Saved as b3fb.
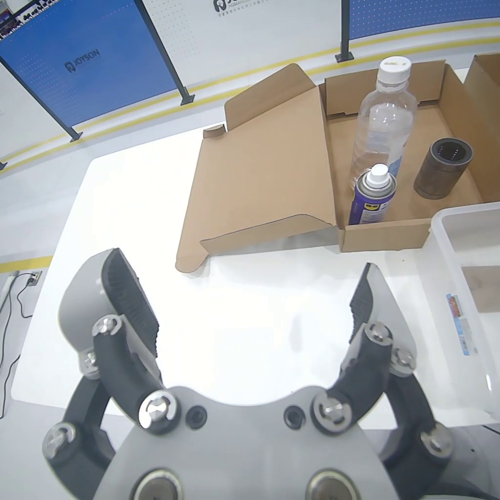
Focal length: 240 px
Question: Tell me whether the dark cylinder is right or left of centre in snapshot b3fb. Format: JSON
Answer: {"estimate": "right"}

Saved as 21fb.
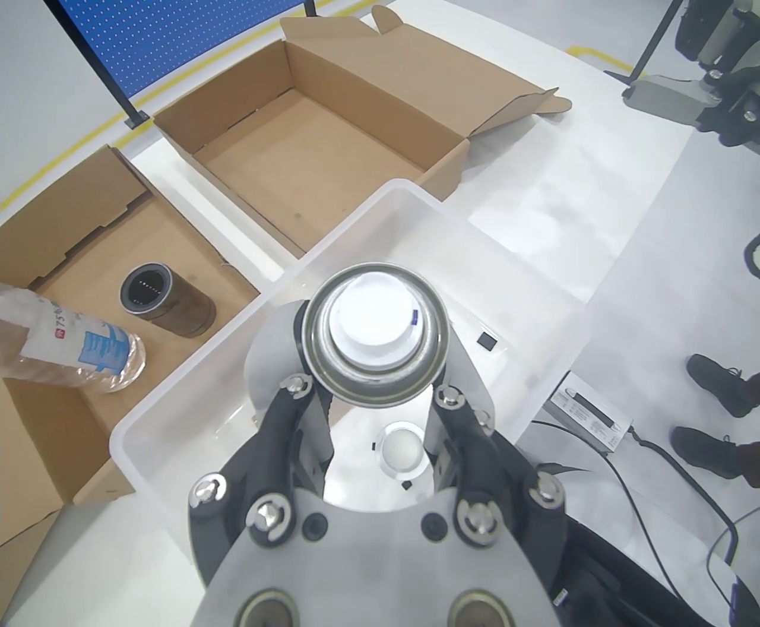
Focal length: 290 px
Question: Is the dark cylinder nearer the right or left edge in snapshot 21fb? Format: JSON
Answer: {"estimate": "left"}

